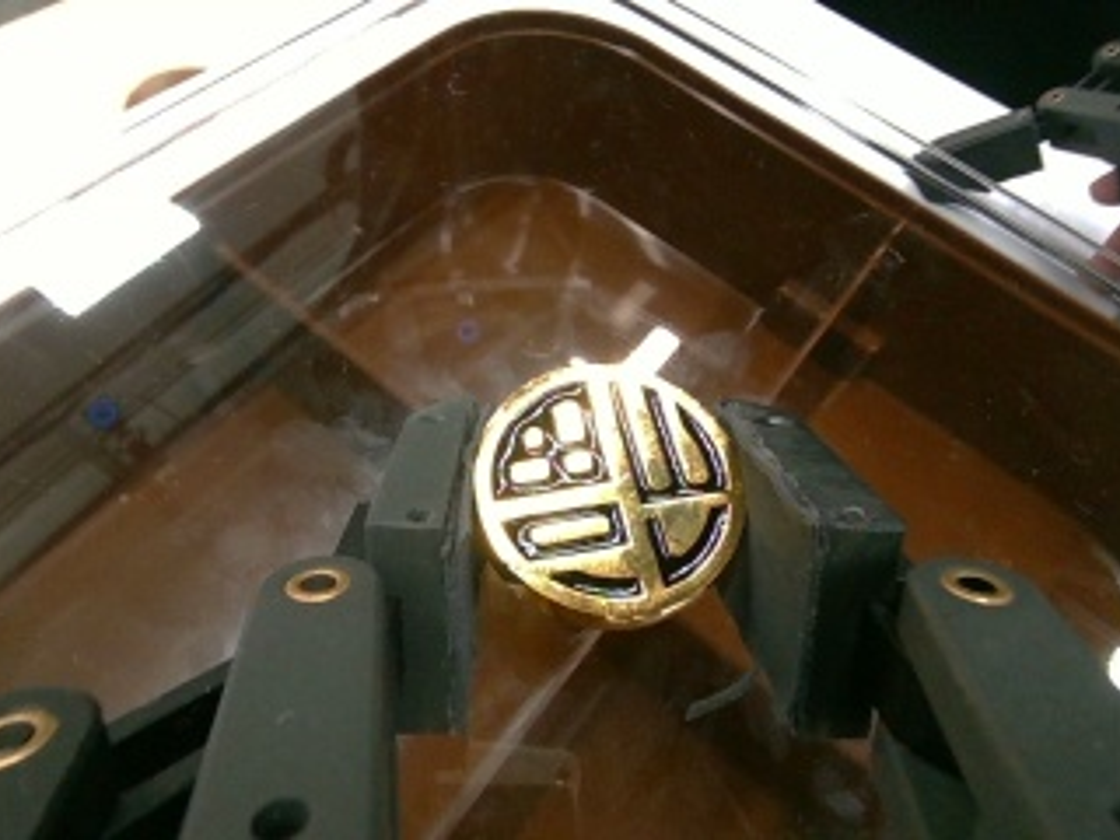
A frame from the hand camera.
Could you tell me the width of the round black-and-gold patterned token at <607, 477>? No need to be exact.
Probably around 33 mm.
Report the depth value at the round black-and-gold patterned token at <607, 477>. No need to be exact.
Approximately 93 mm.
